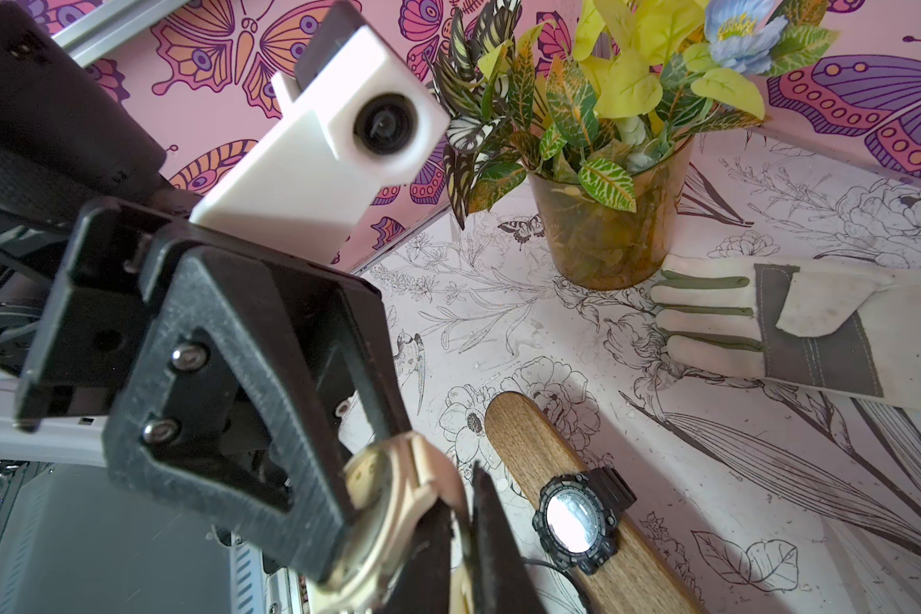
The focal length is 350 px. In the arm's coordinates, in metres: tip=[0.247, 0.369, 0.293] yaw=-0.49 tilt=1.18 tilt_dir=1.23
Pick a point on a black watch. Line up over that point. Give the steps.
Black watch: pixel (585, 501)
Going straight down, the gripper lands at: (461, 495)
Error right in the image ≈ 0.024 m
Error up in the image ≈ 0.031 m
Image right, in the arm's axes = (cos(yaw), sin(yaw)) = (cos(-0.49), sin(-0.49)) = (0.882, -0.471)
Image up, in the arm's axes = (-sin(yaw), cos(yaw)) = (0.471, 0.882)
Move = error right × image right + error up × image up = 0.024 × (0.882, -0.471) + 0.031 × (0.471, 0.882) = (0.036, 0.016) m
New position = tip + move = (0.247, 0.369) + (0.036, 0.016) = (0.283, 0.385) m
Length of the move = √(0.036² + 0.016²) = 0.039 m
Lined up before moving (within 0.02 m)? 0.039 ≥ 0.02, so no
